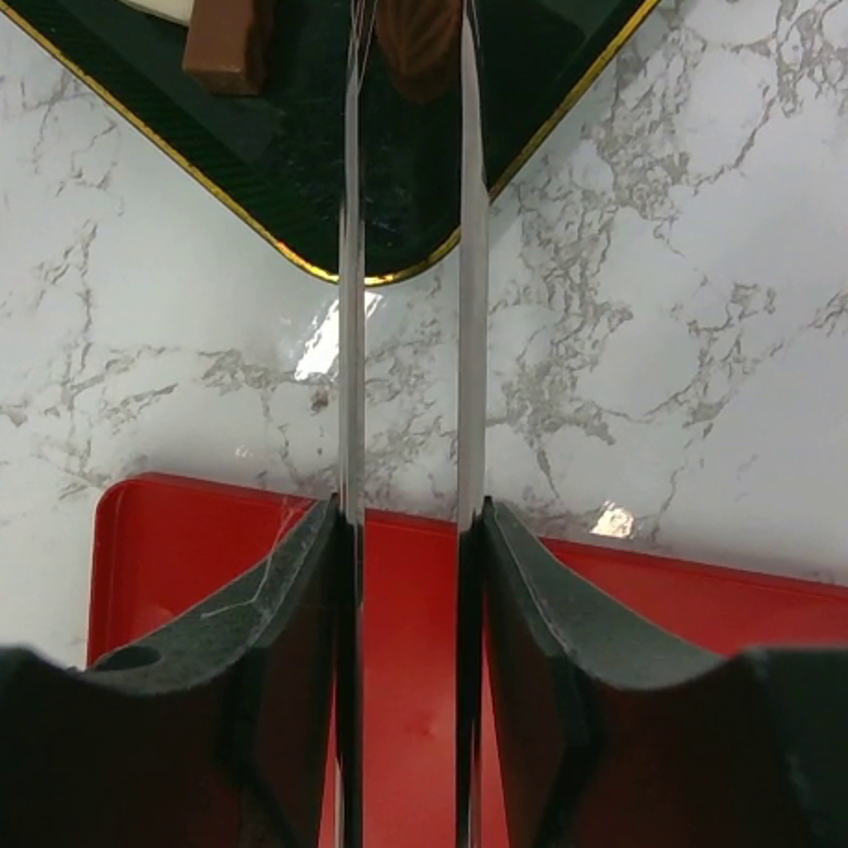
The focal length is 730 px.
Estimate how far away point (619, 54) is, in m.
0.190
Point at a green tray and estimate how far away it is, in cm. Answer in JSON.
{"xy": [267, 152], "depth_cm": 20.3}
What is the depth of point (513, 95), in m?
0.192
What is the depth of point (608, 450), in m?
0.202
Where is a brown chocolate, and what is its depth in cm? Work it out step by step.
Location: (230, 28)
Edge pixels: (192, 21), (270, 36)
Size in pixels = √((270 − 192)² + (36 − 21)²) = 79 px
Physical size ≈ 2.0 cm
Depth = focal length × physical size ÷ size in pixels = 730 × 2.0 ÷ 79 = 18.5 cm
